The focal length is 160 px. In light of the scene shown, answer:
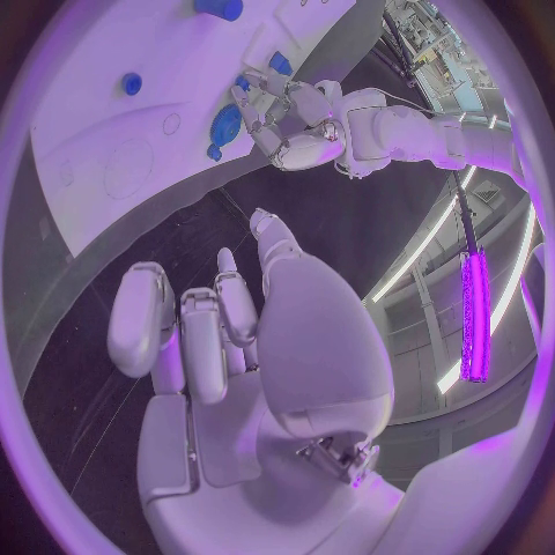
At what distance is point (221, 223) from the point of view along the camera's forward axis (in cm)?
79.3

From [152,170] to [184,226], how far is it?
51.3 cm

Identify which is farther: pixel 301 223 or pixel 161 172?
pixel 301 223

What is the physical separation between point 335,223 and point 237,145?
30.88 inches

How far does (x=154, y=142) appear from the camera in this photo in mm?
127

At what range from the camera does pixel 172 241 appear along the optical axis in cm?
56.6

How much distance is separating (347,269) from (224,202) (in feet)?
2.906

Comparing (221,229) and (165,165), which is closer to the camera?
(165,165)

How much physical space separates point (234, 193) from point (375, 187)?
85.9 cm

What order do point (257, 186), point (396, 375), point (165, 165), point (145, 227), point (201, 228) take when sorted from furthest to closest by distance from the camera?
point (396, 375), point (257, 186), point (201, 228), point (145, 227), point (165, 165)

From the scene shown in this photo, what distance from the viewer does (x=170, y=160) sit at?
0.170 meters

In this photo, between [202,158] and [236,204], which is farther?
[236,204]

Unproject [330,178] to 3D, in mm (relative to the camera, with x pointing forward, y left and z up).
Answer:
(799, -332, 454)

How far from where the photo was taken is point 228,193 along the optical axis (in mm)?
862

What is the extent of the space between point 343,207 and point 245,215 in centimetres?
61.3

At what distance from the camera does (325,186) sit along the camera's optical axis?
82.5cm

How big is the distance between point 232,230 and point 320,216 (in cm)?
53.5

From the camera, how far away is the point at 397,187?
2.349 ft

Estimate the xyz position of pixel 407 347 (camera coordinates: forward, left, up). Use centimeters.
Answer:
(175.8, -205.2, -85.5)

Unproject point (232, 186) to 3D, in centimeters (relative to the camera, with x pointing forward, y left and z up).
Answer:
(87.5, 23.9, 44.0)

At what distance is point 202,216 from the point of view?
2.263ft

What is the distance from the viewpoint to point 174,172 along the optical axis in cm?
19.3

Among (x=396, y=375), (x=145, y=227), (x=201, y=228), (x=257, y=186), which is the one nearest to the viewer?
(x=145, y=227)
